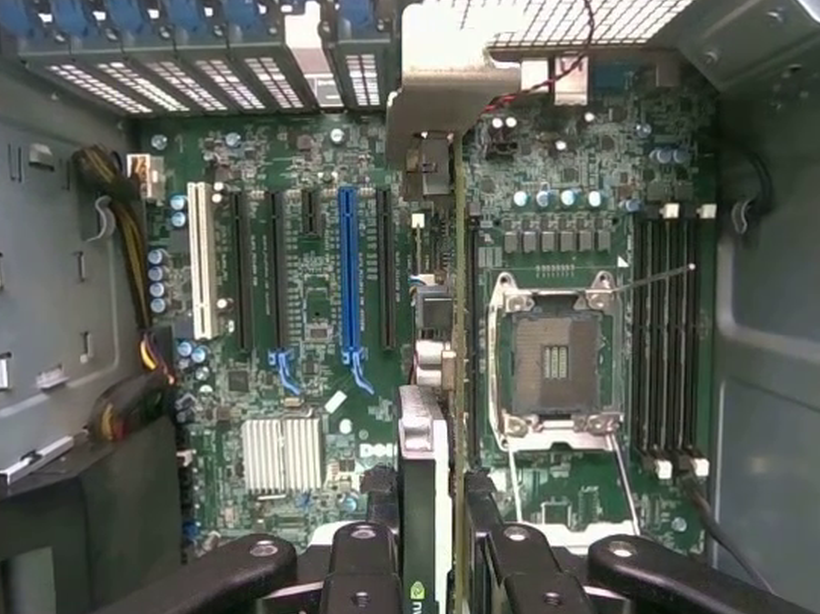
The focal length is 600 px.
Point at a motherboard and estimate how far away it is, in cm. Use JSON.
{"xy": [306, 287], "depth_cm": 33.9}
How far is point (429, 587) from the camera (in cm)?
13.1
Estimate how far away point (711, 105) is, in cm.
32.7
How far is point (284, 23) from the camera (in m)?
0.223
